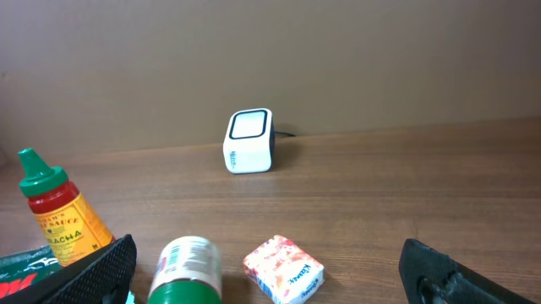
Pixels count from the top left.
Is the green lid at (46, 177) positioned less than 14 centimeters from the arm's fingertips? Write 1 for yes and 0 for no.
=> 0
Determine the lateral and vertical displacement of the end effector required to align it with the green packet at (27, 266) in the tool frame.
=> left by 32.4 centimeters; down by 22.1 centimeters
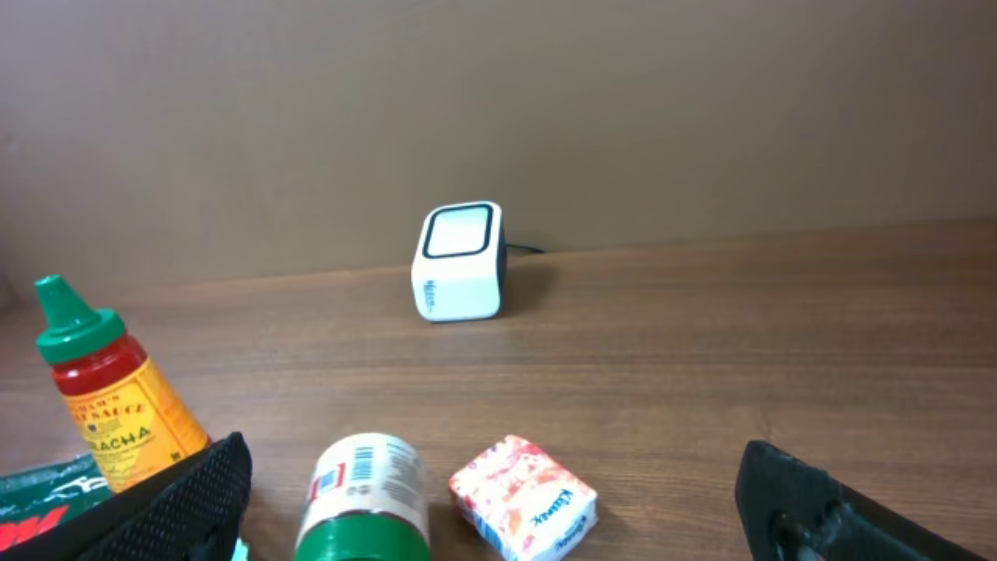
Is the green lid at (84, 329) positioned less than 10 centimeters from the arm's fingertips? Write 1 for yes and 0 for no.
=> 0
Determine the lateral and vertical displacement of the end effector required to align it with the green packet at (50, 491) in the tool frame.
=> left by 32.5 centimeters; down by 22.2 centimeters
